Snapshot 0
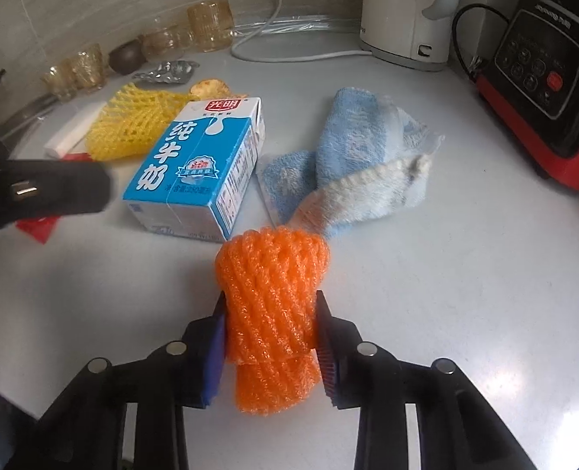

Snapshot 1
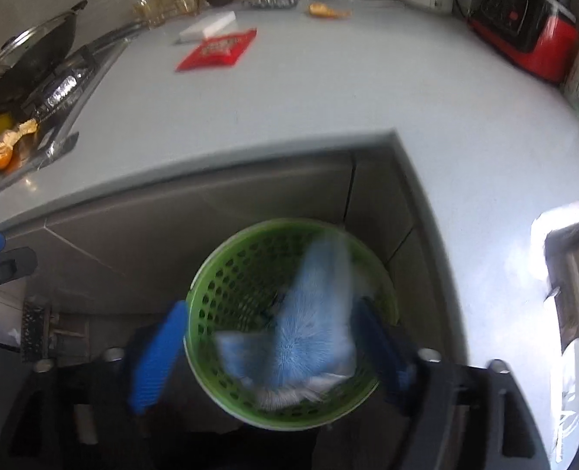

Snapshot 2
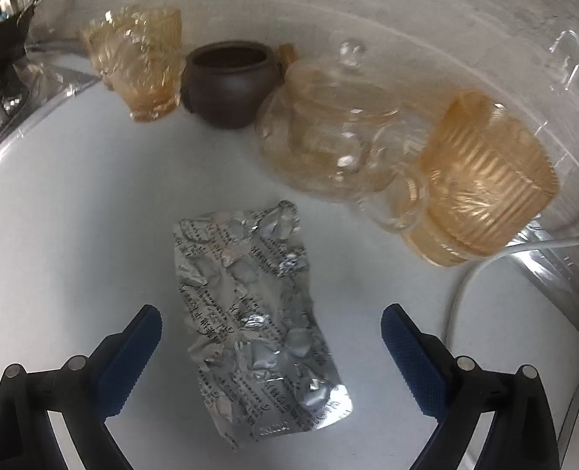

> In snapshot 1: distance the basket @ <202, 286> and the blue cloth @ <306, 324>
Approximately 18.1 cm.
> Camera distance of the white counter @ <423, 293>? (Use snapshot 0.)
Approximately 14.0 cm.
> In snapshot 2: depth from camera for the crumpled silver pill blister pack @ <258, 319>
Approximately 11.5 cm.
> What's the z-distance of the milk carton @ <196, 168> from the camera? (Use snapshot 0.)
Approximately 14.3 cm.
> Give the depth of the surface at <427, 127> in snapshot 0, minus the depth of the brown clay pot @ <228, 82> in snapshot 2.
6.9 cm.
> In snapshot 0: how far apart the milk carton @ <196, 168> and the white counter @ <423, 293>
Approximately 15.0 cm.
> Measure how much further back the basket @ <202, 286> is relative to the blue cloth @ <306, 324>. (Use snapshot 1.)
Approximately 12.6 cm.
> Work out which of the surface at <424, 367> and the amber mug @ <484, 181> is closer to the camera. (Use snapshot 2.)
The surface at <424, 367>.
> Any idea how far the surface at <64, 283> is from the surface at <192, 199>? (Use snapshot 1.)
Approximately 60.9 cm.
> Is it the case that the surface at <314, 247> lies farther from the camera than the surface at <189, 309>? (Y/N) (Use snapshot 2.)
Y.
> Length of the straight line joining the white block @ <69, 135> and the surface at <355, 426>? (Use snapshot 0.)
Approximately 40.9 cm.
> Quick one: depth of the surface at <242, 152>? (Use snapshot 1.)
Approximately 22.2 cm.
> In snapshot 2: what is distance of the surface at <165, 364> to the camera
Approximately 10.8 cm.
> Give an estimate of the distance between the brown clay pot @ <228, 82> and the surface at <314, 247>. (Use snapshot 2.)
Approximately 11.8 cm.
